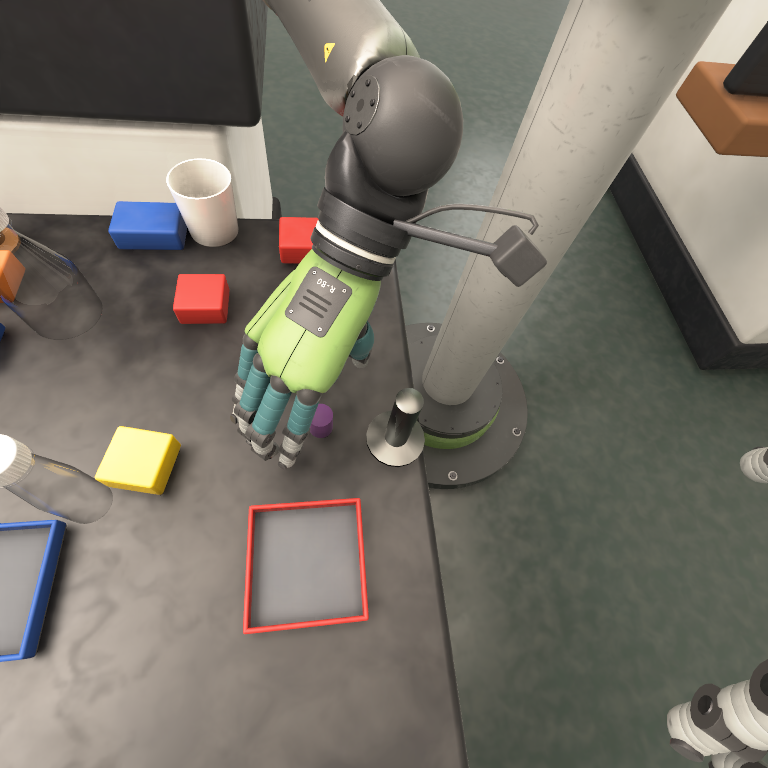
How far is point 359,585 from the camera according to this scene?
363mm

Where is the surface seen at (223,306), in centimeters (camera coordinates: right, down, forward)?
(-17.4, -8.4, 46.1)

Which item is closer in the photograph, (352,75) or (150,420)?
(352,75)

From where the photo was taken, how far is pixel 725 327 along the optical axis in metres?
1.396

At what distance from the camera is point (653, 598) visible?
112.2cm

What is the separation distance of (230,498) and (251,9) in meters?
0.639

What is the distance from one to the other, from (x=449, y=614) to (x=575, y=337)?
39.54 inches

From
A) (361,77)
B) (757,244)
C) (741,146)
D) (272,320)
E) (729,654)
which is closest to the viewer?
(361,77)

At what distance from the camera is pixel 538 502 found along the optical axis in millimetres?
1208

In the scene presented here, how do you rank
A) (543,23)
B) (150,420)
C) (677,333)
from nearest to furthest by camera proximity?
(150,420)
(677,333)
(543,23)

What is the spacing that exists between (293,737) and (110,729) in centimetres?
13.1

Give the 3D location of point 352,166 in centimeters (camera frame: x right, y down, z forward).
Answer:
(-1.8, -12.6, 24.7)

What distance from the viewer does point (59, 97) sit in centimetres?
58.6

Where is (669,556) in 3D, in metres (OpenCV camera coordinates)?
(0.789, 0.477, 1.179)

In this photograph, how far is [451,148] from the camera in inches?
9.79

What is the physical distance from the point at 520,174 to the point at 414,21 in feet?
8.564

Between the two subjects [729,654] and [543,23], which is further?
[543,23]

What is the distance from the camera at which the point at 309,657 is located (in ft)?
1.117

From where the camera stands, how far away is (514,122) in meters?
2.099

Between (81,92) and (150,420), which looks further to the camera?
(81,92)

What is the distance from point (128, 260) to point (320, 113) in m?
1.816

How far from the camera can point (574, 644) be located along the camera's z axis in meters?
1.050

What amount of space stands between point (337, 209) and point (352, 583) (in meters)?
0.295
